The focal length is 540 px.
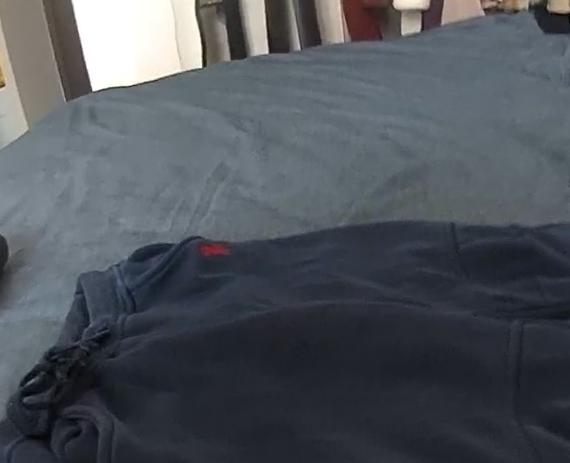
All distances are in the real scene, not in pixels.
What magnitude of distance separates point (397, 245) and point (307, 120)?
1.758ft

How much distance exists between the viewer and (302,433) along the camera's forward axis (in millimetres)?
263

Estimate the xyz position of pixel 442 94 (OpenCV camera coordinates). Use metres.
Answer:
(0.288, -0.278, 1.000)

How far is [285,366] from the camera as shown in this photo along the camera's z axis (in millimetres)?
304

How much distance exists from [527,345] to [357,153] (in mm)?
524

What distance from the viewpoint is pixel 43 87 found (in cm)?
356.1

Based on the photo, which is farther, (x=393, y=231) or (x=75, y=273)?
(x=75, y=273)

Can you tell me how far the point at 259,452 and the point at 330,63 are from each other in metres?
1.259

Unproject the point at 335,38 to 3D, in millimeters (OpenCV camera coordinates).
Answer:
(163, -731, 1927)

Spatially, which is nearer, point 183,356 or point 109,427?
point 109,427

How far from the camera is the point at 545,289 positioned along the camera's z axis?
15.51 inches

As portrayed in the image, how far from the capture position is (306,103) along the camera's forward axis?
105.9 cm

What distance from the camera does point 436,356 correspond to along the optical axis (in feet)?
0.916

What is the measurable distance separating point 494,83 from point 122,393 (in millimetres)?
991

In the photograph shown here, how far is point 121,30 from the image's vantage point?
2.104 metres

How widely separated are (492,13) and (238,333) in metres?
1.588

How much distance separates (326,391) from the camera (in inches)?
11.31

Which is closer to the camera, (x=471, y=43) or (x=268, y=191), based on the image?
(x=268, y=191)

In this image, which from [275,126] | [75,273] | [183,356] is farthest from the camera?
[275,126]

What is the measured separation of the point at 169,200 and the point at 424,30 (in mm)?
1212

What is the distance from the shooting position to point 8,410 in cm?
27.5

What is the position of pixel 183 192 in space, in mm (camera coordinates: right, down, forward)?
(-141, -59, 757)

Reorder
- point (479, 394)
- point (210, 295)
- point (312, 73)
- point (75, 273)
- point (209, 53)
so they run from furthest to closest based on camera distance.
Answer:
point (209, 53), point (312, 73), point (75, 273), point (210, 295), point (479, 394)
